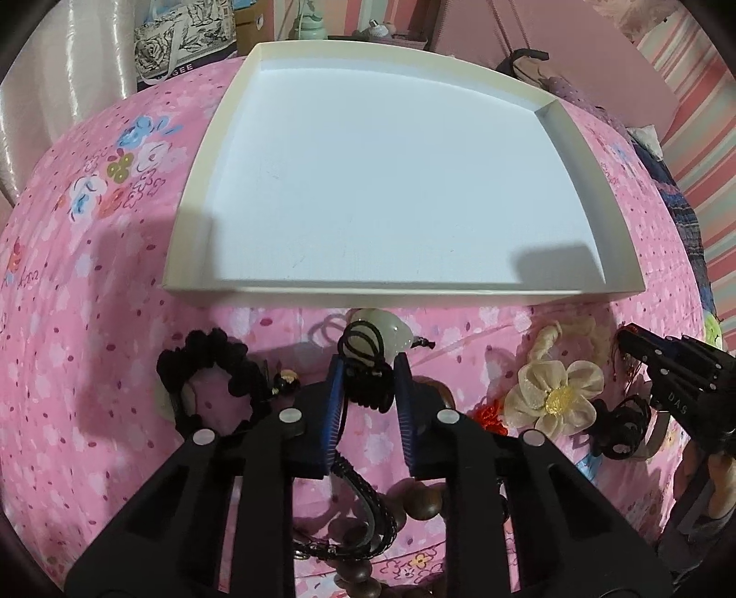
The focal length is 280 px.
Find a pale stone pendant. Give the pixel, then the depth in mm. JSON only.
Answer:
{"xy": [380, 334], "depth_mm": 138}

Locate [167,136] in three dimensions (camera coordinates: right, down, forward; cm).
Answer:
(-16.0, -12.6, 15.9)

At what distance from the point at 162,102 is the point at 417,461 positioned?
30.3 cm

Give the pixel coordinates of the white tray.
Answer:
(405,290)

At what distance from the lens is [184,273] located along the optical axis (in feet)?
0.39

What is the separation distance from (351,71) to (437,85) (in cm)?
8.6

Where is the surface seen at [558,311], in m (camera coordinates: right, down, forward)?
(0.132, 0.012, 0.165)

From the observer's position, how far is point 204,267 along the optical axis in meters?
0.14

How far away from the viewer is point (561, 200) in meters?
0.20

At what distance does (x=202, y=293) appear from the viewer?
0.360ft

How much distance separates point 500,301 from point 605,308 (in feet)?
0.42

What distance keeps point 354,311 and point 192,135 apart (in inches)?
7.26

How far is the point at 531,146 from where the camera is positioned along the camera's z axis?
21.7cm

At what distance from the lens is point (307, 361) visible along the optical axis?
0.14m

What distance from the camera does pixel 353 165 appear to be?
173mm

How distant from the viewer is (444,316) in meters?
0.15

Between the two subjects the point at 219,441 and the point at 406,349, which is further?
the point at 406,349

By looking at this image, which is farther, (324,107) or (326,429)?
(324,107)

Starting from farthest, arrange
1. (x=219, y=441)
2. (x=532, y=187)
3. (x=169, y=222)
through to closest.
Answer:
1. (x=532, y=187)
2. (x=169, y=222)
3. (x=219, y=441)
